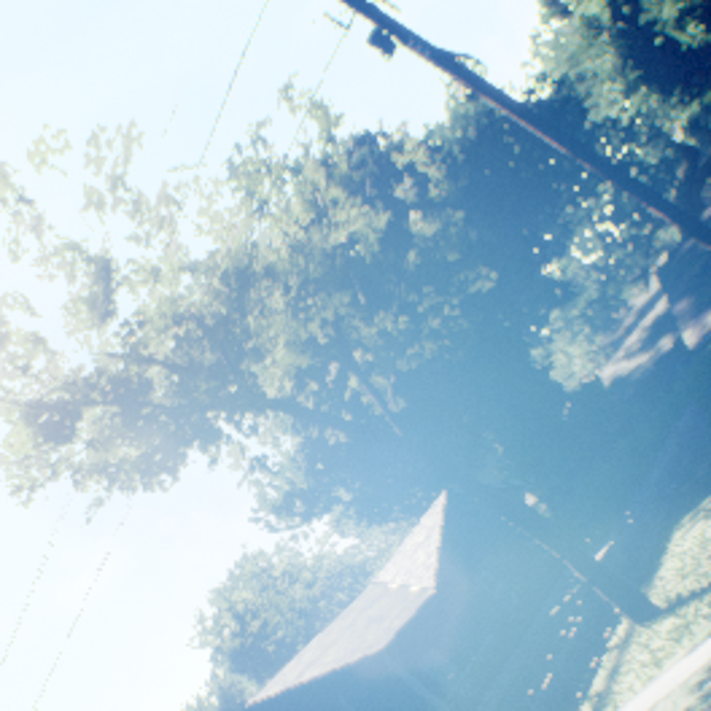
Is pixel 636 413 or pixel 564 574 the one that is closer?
pixel 564 574

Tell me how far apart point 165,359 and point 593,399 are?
3269cm

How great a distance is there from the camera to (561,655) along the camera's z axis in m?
21.1

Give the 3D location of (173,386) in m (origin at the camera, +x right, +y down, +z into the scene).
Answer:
(-5.15, 0.97, 23.97)

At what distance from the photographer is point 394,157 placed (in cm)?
2812

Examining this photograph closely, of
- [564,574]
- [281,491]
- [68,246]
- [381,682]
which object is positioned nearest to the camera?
[68,246]

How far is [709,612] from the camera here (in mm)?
17657

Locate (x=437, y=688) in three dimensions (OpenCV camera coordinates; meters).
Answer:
(3.01, 12.24, 30.41)

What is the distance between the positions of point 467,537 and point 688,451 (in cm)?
1152

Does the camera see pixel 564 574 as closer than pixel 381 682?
No

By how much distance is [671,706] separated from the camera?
47.6 feet

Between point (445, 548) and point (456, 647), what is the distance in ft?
12.8

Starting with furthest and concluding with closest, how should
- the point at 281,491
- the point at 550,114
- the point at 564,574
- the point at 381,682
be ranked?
the point at 550,114
the point at 281,491
the point at 564,574
the point at 381,682

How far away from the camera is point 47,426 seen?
2250 cm

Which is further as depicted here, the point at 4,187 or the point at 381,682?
the point at 381,682

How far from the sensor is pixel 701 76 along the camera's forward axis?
59.1 m

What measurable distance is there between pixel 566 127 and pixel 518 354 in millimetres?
12728

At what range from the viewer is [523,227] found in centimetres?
5347

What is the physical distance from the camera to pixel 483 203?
55.3 m

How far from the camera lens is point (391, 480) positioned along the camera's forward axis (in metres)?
51.9

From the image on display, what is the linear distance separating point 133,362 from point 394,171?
102ft

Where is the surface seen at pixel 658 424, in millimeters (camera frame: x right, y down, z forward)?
(15350, 4043, 47071)

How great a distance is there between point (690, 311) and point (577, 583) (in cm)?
1416
